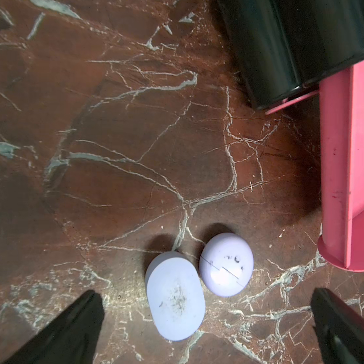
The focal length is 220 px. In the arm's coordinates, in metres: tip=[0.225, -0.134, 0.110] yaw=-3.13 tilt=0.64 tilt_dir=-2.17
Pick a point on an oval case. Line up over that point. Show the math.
Oval case: pixel (175, 296)
Where the gripper would land: (160, 242)
Gap right in the image ≈ 0.006 m
Gap up in the image ≈ -0.031 m
Image right, in the arm's axes = (cos(yaw), sin(yaw)) = (cos(-3.13), sin(-3.13)) = (-1.000, -0.012)
Image up, in the arm's axes = (-sin(yaw), cos(yaw)) = (0.012, -1.000)
Move = gap right · image right + gap up · image up = 0.006 · (-1.000, -0.012) + (-0.031) · (0.012, -1.000) = (-0.006, 0.031) m
Goal = tip + move = (0.225, -0.134) + (-0.006, 0.031) = (0.219, -0.103) m
Distance to move = √((-0.006)² + 0.031²) = 0.032 m
Lined up already (within 0.02 m)? 0.032 ≥ 0.02, so no
